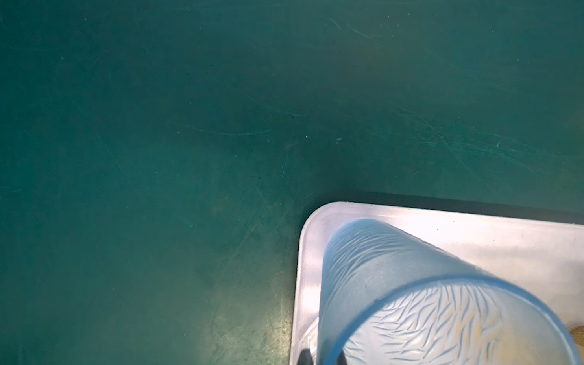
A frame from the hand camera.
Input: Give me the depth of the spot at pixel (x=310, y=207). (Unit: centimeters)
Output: 23.4 cm from the camera.
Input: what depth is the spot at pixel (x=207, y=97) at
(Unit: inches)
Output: 9.3 in, roughly.
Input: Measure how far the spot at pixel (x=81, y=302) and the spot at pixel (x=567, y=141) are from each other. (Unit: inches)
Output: Somewhere around 18.2 in.
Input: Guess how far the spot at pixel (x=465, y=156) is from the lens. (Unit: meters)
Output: Roughly 0.234 m from the viewpoint.
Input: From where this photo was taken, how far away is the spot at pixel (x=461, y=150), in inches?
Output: It's about 9.2 in away.
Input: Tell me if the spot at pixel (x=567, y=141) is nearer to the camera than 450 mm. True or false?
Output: True
